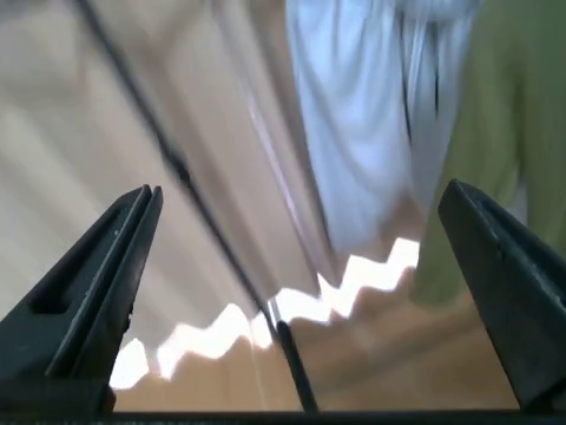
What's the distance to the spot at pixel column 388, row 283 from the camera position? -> The spot at pixel column 388, row 283 sits 131.4 centimetres from the camera.
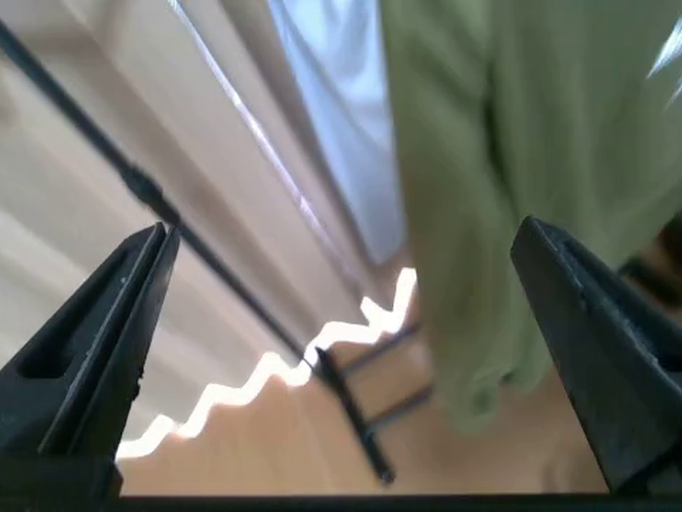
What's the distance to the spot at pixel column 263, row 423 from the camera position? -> The spot at pixel column 263, row 423 sits 126.5 centimetres from the camera.
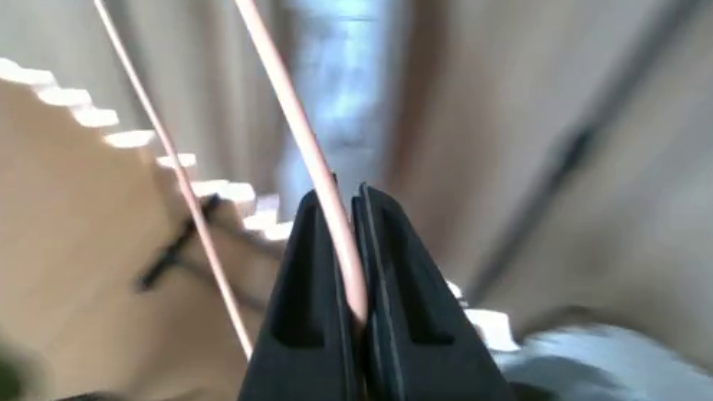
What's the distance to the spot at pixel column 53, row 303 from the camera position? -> The spot at pixel column 53, row 303 sits 117.1 centimetres from the camera.
